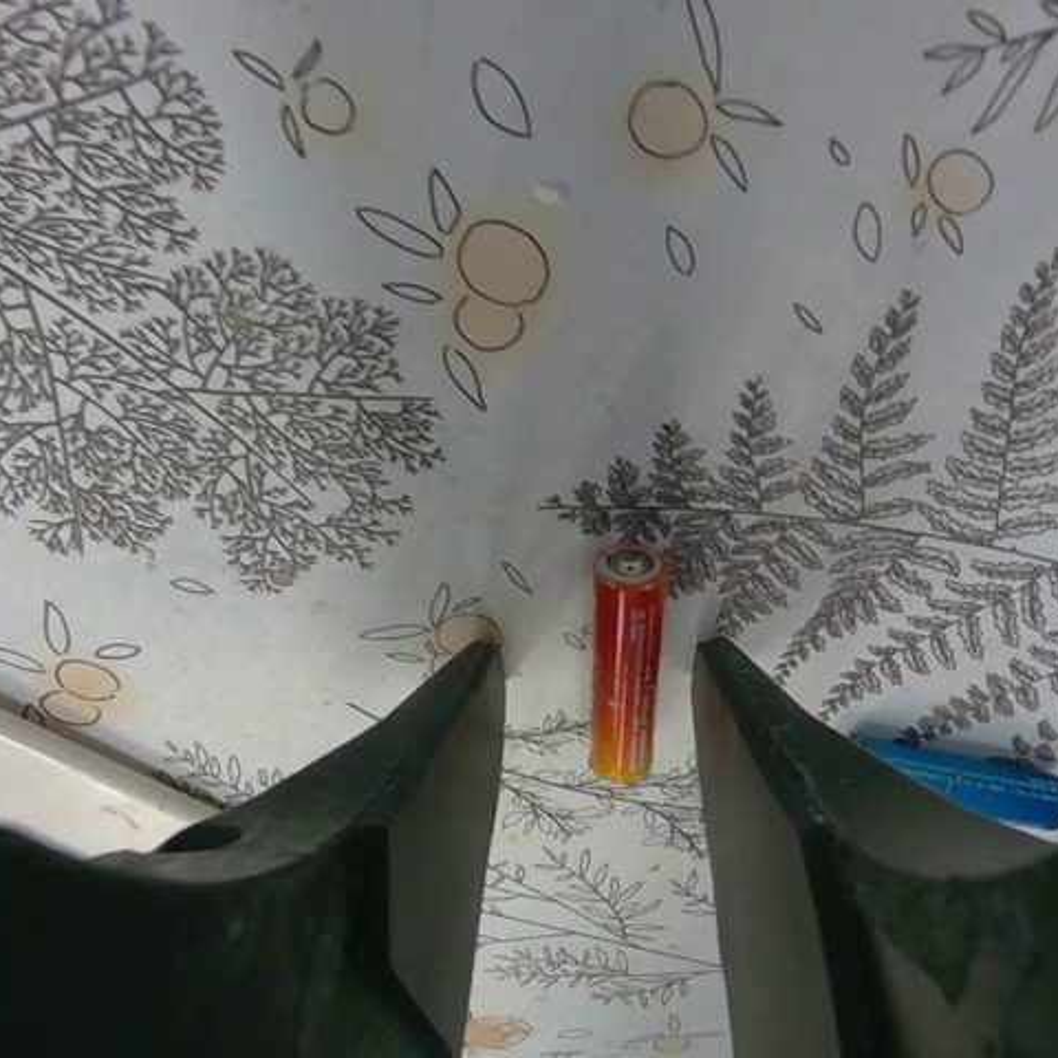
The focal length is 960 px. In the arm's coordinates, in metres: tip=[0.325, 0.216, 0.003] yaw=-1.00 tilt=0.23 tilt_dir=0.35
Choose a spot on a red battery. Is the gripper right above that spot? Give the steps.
Red battery: at (627, 662)
Where the gripper would land: (596, 656)
Error right in the picture ≈ 0.004 m
Error up in the picture ≈ 0.003 m
Picture right, in the arm's axes = (cos(yaw), sin(yaw)) = (cos(-1.00), sin(-1.00)) = (0.540, -0.841)
Picture up, in the arm's axes = (-sin(yaw), cos(yaw)) = (0.841, 0.540)
Move = error right · picture right + error up · picture up = 0.004 · (0.540, -0.841) + 0.003 · (0.841, 0.540) = (0.005, -0.002) m
Target = tip + move = (0.325, 0.216) + (0.005, -0.002) = (0.330, 0.214) m
Distance to move = √(0.005² + (-0.002)²) = 0.005 m
Lined up (within 0.02 m)? 0.005 < 0.02, so yes
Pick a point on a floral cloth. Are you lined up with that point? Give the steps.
Floral cloth: at (100, 265)
Where the gripper would land: (596, 656)
Error right in the picture ≈ -0.055 m
Error up in the picture ≈ 0.065 m
Picture right, in the arm's axes = (cos(yaw), sin(yaw)) = (cos(-1.00), sin(-1.00)) = (0.540, -0.841)
Picture up, in the arm's axes = (-sin(yaw), cos(yaw)) = (0.841, 0.540)
Move = error right · picture right + error up · picture up = -0.055 · (0.540, -0.841) + 0.065 · (0.841, 0.540) = (0.025, 0.081) m
Target = tip + move = (0.325, 0.216) + (0.025, 0.081) = (0.350, 0.297) m
Distance to move = √(0.025² + 0.081²) = 0.085 m
Lined up (within 0.02 m)? 0.085 ≥ 0.02, so no
